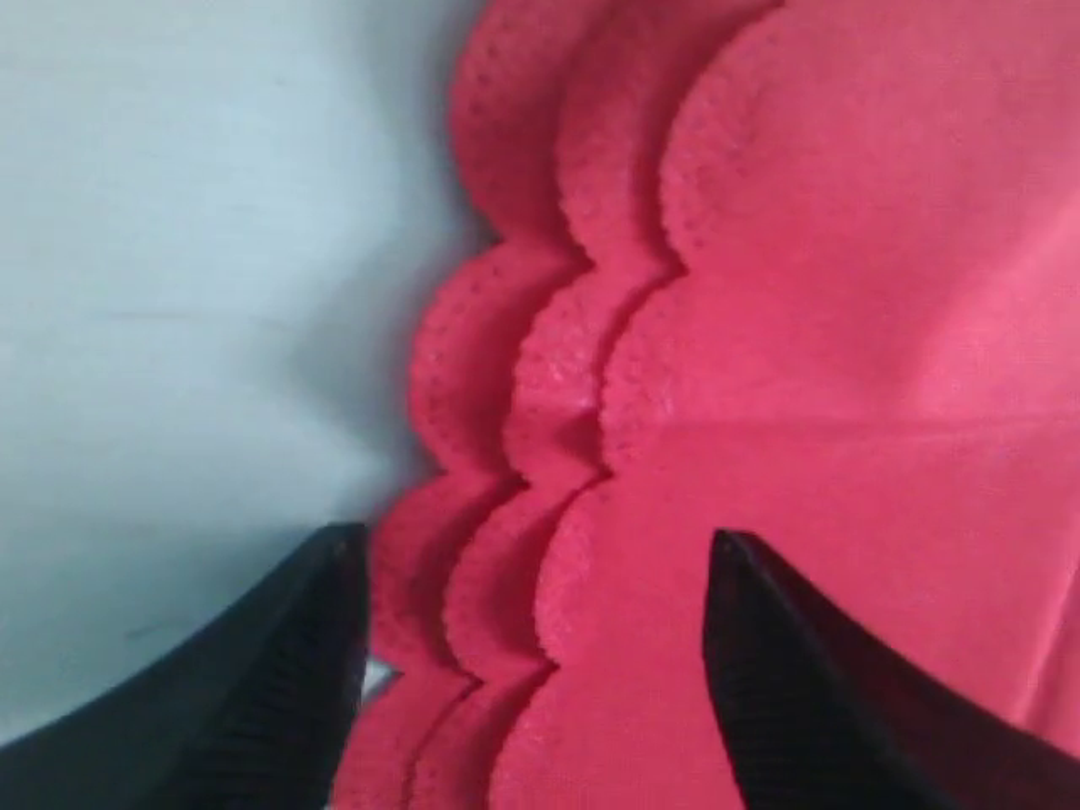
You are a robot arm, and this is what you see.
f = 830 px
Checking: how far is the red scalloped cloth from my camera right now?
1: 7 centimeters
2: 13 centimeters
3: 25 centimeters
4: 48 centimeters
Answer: 2
